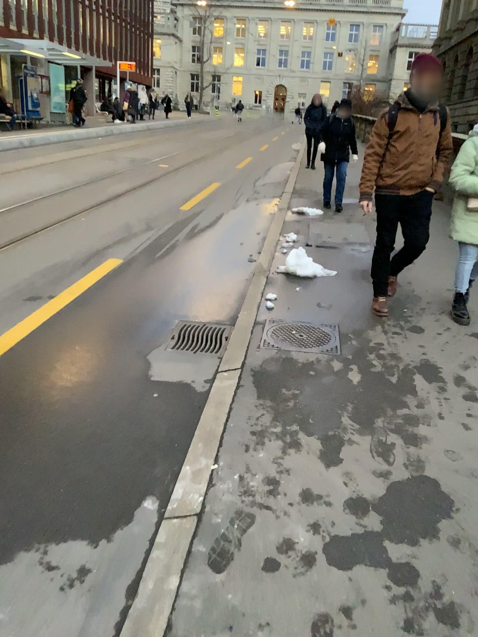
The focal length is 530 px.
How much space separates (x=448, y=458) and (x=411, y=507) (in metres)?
0.40

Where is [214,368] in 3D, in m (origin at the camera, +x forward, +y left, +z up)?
(3.27, 0.15, -0.35)

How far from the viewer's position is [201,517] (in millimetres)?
1973

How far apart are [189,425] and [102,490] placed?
0.59m

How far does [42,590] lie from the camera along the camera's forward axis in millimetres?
1743

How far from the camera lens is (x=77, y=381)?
3057mm

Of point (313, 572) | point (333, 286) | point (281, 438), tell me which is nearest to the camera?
point (313, 572)

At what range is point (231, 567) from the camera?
176cm

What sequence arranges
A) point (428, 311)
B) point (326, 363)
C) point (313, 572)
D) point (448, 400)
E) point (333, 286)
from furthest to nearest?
point (333, 286) → point (428, 311) → point (326, 363) → point (448, 400) → point (313, 572)

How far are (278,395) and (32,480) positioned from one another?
1.27m

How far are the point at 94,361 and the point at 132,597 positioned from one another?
1.79 m

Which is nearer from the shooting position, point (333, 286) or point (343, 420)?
point (343, 420)

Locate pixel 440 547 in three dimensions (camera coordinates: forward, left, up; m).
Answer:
(1.87, -0.71, -0.83)

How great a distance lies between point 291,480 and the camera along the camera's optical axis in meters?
2.18

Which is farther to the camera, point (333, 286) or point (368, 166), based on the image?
point (333, 286)

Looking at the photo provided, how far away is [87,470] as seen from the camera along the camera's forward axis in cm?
231

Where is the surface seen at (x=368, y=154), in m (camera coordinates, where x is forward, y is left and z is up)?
(3.77, -0.93, 1.12)

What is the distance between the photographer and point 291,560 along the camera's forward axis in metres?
1.79

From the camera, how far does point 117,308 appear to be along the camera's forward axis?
4164 millimetres

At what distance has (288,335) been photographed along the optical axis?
3.60 metres

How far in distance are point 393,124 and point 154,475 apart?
2.83 metres

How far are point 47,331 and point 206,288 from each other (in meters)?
1.49
